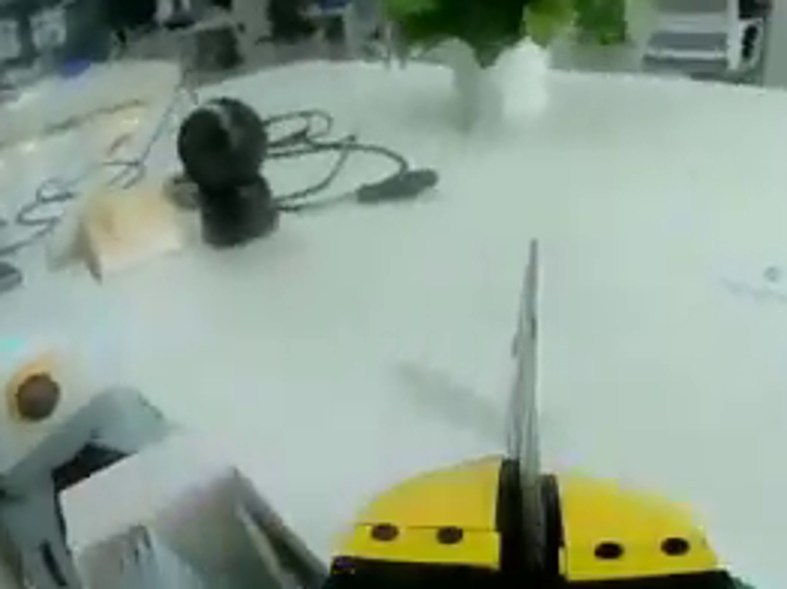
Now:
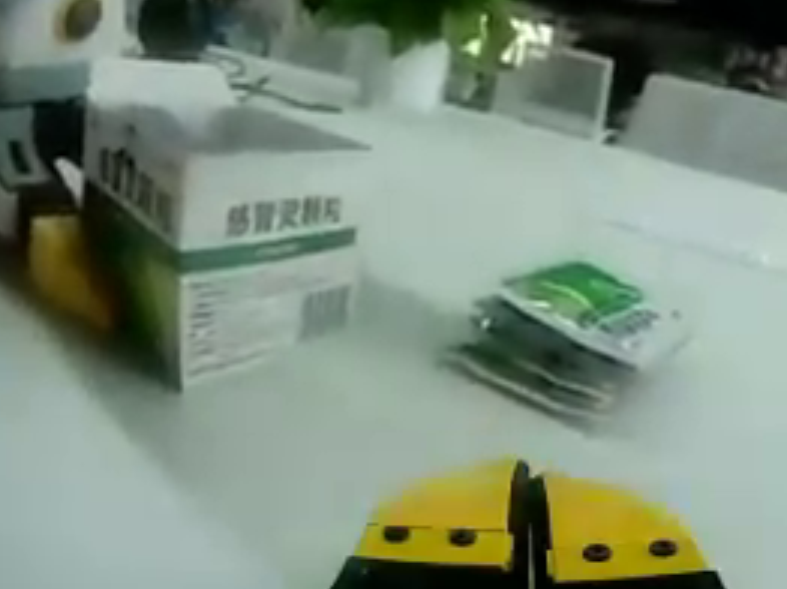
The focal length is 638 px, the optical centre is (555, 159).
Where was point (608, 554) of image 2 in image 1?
on the gripper
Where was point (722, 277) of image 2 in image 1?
out of view
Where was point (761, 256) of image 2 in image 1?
out of view
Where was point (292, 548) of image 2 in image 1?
out of view
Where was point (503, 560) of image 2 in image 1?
on the gripper
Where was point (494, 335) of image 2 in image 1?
out of view
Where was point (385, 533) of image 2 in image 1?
on the gripper
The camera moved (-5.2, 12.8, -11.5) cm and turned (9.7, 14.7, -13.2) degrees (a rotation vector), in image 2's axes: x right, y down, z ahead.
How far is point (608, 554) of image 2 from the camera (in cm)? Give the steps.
In image 1: it moves with the camera, so can't triangulate
Estimated depth ≈ 7.7 cm
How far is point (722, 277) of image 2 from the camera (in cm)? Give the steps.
In image 1: out of view, so can't triangulate
Estimated depth ≈ 42.9 cm
